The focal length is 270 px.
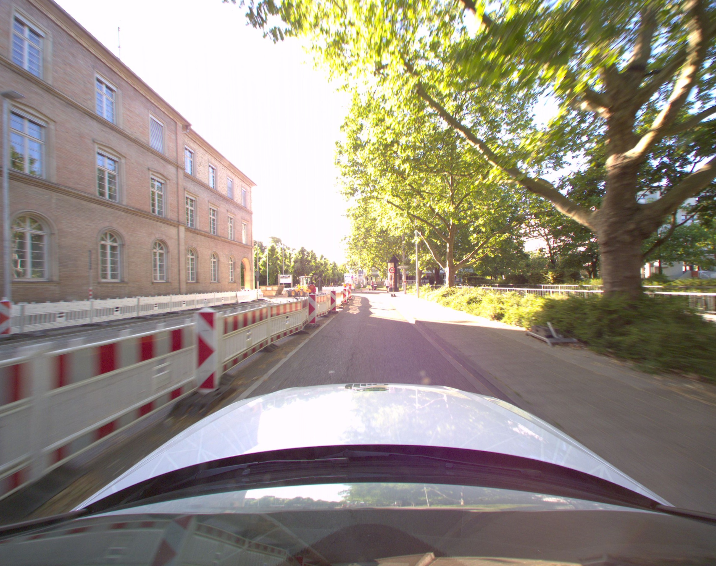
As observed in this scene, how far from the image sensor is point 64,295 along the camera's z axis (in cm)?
1189

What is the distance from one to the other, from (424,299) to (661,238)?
13.7 metres

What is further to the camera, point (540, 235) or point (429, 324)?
point (540, 235)

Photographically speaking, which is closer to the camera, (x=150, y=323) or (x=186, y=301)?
(x=150, y=323)

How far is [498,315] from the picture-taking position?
9157 mm

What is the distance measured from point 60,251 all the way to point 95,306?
127 inches

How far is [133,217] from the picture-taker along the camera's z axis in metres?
15.5

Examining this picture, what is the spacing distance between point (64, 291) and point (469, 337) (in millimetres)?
16798

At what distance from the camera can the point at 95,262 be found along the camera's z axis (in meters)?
13.3

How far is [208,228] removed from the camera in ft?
76.2

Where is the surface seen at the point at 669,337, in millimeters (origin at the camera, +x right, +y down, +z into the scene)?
(4600, 832, 4021)

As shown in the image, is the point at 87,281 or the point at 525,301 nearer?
the point at 525,301

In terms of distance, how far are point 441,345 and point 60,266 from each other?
16.3m

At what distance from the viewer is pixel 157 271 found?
17449 millimetres

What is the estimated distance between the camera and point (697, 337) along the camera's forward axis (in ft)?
12.8

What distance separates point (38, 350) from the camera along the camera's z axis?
286 inches

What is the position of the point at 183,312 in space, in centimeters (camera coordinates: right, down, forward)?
(-1056, 182, 1571)

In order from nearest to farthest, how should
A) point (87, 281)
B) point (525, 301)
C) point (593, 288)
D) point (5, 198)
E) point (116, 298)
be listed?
point (593, 288)
point (525, 301)
point (5, 198)
point (87, 281)
point (116, 298)

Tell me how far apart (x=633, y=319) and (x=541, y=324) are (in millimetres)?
1714

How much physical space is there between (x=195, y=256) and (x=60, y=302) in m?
10.3

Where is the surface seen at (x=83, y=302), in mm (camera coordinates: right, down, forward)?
(-11187, 843, 10731)

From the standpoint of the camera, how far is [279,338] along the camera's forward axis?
6933 millimetres

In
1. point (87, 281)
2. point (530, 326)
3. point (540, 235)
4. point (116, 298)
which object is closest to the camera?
point (530, 326)
